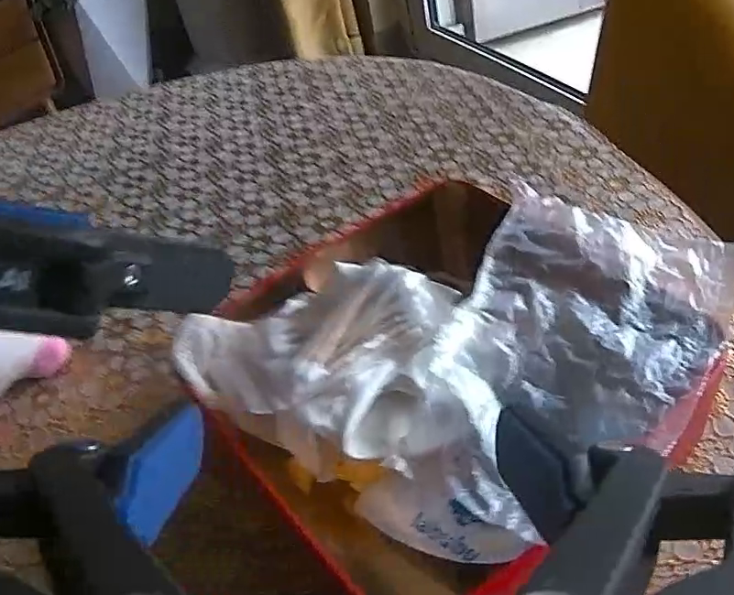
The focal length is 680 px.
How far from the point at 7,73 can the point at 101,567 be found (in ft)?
6.236

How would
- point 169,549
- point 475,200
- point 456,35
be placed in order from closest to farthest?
point 169,549 → point 475,200 → point 456,35

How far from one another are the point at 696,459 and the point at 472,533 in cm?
11.9

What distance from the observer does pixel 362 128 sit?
0.551m

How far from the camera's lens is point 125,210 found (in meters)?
0.521

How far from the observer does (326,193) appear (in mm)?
491

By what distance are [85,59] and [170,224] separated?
4.881 feet

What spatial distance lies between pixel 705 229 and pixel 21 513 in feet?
1.369

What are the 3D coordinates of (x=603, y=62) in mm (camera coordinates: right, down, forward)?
(295, -288, 776)

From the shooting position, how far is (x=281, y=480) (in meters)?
0.295

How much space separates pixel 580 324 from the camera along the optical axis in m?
0.272

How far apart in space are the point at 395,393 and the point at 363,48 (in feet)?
5.405

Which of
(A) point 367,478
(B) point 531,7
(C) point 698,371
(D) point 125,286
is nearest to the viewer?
(D) point 125,286

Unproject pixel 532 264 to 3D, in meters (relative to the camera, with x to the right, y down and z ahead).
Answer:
(0.074, -0.015, 0.300)

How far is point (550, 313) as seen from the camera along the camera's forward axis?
11.05 inches

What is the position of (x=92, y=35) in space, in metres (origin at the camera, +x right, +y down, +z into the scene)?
(-0.747, -0.704, 1.649)

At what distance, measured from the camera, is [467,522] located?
243 mm

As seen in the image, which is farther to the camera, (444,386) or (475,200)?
(475,200)

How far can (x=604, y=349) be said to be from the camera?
0.257 meters

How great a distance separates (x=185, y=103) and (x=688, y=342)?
55.0cm

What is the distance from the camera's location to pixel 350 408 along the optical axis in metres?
0.259

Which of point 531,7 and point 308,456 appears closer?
point 308,456

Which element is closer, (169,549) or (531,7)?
(169,549)
